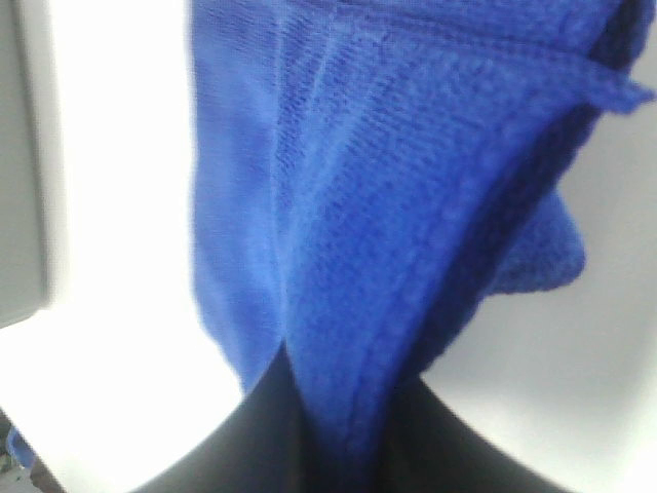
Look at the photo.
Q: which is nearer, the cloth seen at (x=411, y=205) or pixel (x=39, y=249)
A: The cloth seen at (x=411, y=205) is nearer.
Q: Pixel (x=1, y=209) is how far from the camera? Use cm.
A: Depth: 33.8 centimeters.
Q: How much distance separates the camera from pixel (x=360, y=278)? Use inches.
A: I'd estimate 3.3 inches.
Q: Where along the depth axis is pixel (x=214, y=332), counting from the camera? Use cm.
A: I'd say 23.5 centimeters.
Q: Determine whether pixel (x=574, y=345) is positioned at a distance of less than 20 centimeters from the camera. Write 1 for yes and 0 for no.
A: 1
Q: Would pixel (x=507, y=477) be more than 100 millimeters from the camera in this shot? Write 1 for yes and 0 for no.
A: 0
